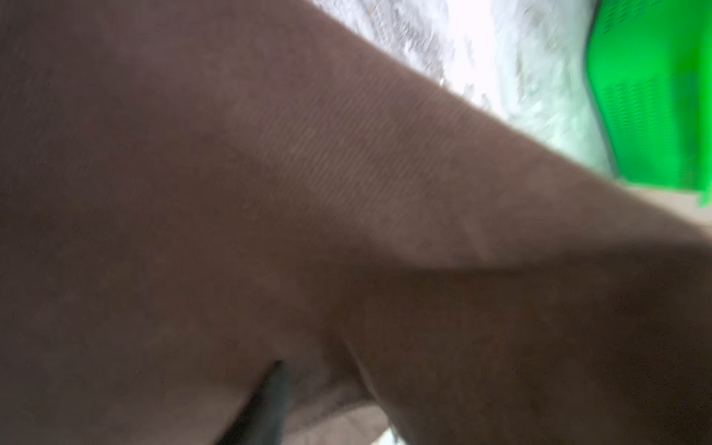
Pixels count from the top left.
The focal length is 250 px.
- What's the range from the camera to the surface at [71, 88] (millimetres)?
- Estimated at 74 millimetres.
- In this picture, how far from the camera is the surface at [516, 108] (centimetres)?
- Looks like 23 centimetres.
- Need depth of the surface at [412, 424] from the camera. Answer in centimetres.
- About 8 centimetres.
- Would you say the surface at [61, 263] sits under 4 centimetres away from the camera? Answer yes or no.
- no
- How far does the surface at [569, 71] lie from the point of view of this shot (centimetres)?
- I'd say 28 centimetres.
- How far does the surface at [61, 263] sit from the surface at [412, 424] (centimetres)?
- It's about 12 centimetres.
